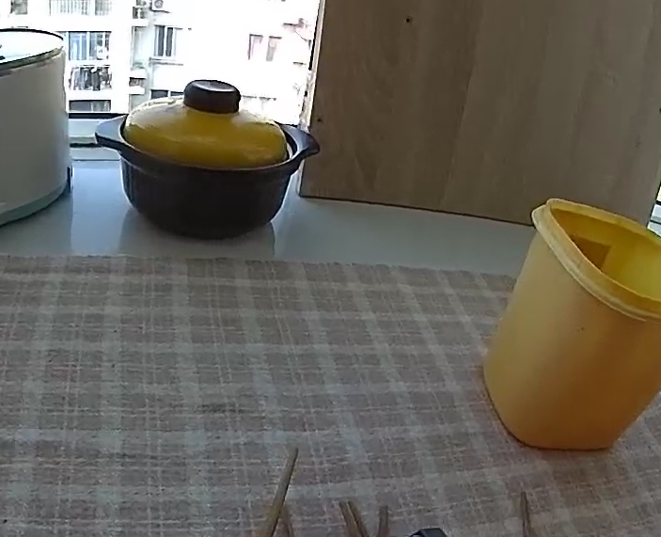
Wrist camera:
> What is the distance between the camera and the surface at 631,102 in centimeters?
68.8 cm, roughly.
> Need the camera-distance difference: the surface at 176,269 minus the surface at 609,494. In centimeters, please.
About 7.9 cm further away.
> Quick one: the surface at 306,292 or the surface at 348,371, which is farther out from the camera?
The surface at 306,292.
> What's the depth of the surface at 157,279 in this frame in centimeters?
About 43.4 cm.
